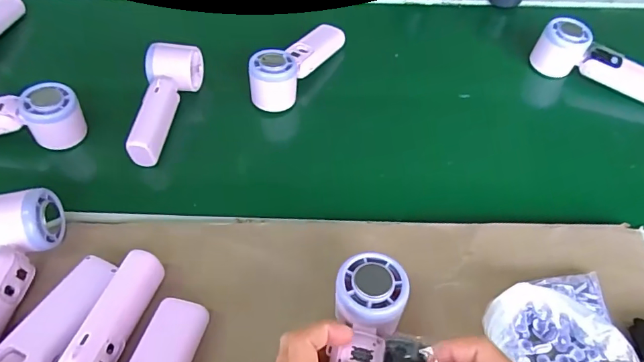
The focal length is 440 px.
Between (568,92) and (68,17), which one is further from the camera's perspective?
(68,17)

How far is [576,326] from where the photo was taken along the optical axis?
0.365 meters

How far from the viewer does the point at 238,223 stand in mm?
439

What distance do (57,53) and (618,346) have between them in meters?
0.799

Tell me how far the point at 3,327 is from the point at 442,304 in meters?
0.365

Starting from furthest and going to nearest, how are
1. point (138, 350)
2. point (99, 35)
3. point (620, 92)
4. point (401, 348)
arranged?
point (99, 35) > point (620, 92) > point (138, 350) > point (401, 348)

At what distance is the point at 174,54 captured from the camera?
52.5 centimetres

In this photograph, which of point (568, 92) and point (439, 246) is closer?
point (439, 246)

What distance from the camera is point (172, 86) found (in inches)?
20.44

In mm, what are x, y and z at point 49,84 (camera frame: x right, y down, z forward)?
(-297, -105, 483)

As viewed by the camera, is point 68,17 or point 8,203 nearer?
point 8,203

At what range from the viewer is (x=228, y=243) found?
1.346 ft

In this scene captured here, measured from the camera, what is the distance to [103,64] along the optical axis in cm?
76.2

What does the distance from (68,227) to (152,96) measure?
0.535 ft

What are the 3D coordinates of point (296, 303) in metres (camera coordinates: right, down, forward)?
(-0.022, 0.106, 0.383)

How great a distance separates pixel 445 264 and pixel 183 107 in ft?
1.172

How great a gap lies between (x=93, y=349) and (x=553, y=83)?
607 mm

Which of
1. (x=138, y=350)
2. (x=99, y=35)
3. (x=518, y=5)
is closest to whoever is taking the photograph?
(x=138, y=350)

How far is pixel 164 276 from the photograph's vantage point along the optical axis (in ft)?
1.282

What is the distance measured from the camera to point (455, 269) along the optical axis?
40.7 cm

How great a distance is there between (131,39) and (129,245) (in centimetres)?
52.8

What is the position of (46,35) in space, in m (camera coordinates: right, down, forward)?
(-0.418, -0.220, 0.672)

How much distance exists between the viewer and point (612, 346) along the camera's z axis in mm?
349
